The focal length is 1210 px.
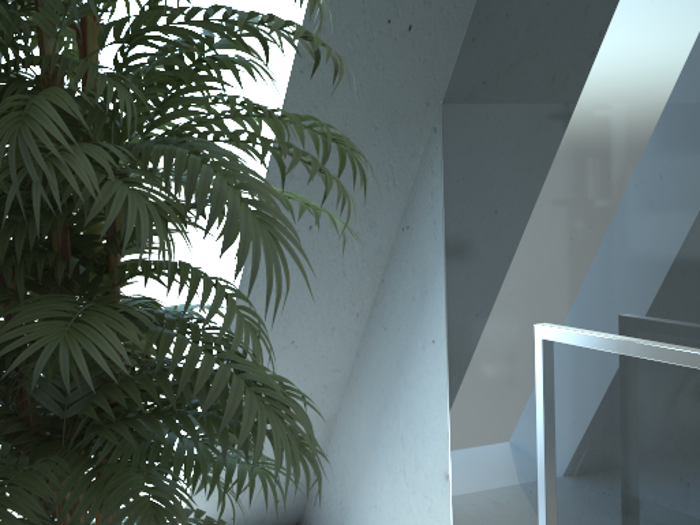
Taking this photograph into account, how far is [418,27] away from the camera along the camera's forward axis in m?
2.93

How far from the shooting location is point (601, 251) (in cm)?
256

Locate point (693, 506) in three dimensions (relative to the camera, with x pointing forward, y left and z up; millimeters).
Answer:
(2349, -674, -479)

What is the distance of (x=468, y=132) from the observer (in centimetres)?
300

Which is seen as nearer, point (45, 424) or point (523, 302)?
point (45, 424)

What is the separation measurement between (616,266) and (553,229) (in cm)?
23

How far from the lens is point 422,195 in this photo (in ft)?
10.6

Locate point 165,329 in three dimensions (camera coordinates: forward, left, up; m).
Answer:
(1.67, 0.25, -0.09)

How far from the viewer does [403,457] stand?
3.43m

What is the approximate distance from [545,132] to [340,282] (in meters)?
0.92

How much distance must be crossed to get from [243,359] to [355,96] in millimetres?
1461

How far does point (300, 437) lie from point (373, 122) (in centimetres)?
152

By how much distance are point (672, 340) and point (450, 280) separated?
0.85 m

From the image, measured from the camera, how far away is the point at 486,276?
2973 mm

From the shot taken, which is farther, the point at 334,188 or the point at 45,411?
the point at 334,188

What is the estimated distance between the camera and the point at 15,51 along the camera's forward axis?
1.76 metres

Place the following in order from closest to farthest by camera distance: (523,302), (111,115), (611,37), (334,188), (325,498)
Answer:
1. (111,115)
2. (611,37)
3. (523,302)
4. (334,188)
5. (325,498)

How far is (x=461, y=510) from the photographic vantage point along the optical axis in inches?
124

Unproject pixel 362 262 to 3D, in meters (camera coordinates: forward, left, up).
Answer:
(3.40, -0.04, 0.00)

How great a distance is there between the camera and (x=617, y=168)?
8.18ft

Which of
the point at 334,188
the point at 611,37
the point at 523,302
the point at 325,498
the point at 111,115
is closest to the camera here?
the point at 111,115

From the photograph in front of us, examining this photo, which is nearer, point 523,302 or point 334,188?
point 523,302

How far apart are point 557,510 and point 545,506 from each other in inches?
7.8
